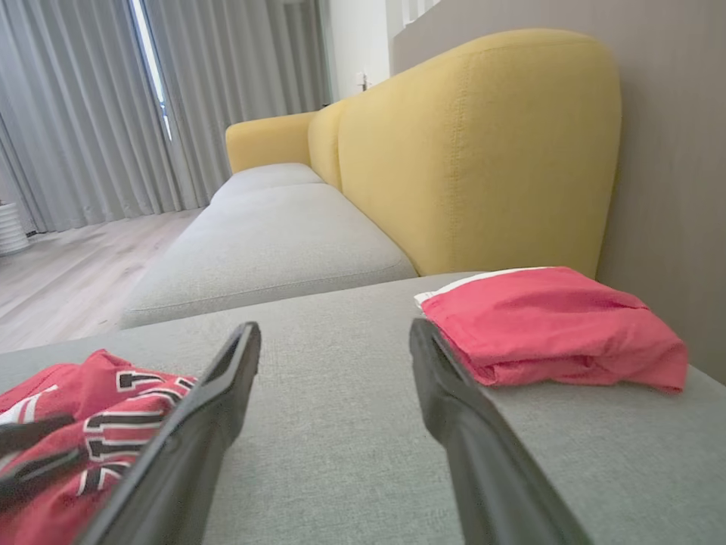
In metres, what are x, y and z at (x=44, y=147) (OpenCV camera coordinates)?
(-2.817, -1.118, 3.095)

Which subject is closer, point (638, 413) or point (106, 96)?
point (638, 413)

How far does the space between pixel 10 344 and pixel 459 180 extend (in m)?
1.652

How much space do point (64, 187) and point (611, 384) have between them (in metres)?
4.252

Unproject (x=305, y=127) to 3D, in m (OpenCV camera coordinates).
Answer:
(-0.413, -1.018, 2.683)

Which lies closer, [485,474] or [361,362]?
[485,474]

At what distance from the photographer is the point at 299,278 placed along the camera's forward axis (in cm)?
65.3

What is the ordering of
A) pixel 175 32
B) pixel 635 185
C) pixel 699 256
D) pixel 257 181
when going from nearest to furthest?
1. pixel 699 256
2. pixel 635 185
3. pixel 257 181
4. pixel 175 32

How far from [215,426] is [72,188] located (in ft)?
13.871

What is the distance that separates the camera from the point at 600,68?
1.960 ft

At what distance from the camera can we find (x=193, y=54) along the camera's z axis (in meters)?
3.166

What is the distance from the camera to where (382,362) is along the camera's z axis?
0.326m

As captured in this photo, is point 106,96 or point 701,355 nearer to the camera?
point 701,355

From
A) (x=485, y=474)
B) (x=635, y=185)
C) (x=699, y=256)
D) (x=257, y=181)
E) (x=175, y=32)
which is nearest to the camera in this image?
(x=485, y=474)

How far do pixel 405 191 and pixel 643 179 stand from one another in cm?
38.9

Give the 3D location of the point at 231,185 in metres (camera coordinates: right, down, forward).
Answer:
(-0.734, -0.485, 2.054)

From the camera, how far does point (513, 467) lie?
63 millimetres

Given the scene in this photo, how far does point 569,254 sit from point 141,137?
12.097ft

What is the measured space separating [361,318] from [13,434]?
0.302 m

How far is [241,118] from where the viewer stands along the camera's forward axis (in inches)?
134.11

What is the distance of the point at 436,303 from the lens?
1.267 feet

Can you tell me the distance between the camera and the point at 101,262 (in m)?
2.119

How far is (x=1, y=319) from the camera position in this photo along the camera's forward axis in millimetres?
1455
